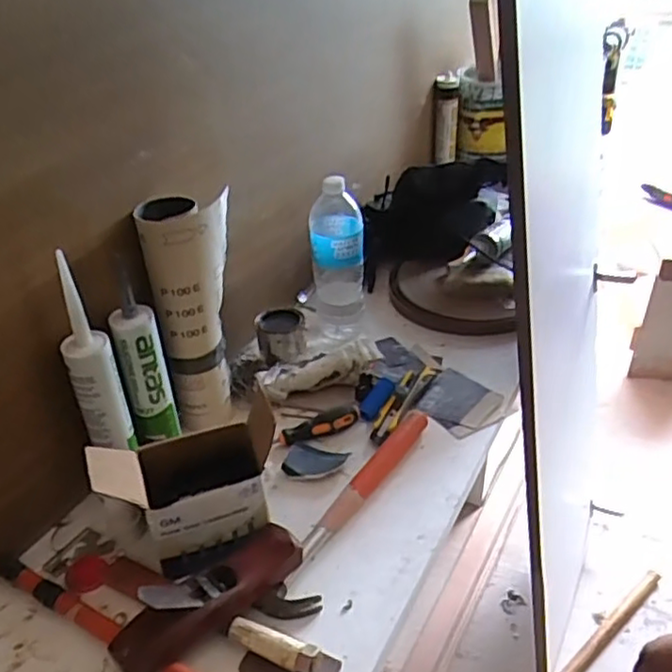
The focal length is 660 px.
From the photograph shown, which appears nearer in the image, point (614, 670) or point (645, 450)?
point (614, 670)

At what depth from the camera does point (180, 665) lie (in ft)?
1.977

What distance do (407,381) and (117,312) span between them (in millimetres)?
399

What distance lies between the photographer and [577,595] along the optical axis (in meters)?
1.496

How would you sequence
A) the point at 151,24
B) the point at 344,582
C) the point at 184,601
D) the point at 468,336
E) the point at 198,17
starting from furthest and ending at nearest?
the point at 468,336, the point at 151,24, the point at 198,17, the point at 344,582, the point at 184,601

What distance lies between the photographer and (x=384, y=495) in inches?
30.49

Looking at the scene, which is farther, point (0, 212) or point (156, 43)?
point (156, 43)

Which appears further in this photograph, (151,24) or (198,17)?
(151,24)

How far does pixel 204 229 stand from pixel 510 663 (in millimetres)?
1150

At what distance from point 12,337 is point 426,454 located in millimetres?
491

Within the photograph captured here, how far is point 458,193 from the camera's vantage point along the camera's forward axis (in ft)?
3.584

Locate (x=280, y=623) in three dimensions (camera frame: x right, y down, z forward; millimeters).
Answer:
(-53, 279, 637)

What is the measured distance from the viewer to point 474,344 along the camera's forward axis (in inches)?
39.60

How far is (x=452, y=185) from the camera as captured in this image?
1104 mm

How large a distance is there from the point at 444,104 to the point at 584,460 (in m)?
1.084

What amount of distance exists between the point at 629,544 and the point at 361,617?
1.156 metres

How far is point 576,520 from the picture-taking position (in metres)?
1.581

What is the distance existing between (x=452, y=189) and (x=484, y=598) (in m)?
0.930

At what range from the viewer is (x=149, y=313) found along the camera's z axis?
73.8 centimetres

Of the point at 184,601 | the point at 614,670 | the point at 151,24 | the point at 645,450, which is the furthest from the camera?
the point at 645,450

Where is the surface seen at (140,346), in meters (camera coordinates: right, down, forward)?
(-0.219, 0.012, 0.739)

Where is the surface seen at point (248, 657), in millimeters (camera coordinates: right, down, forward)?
(-81, 298, 609)

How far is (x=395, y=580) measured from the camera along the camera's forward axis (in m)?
0.684
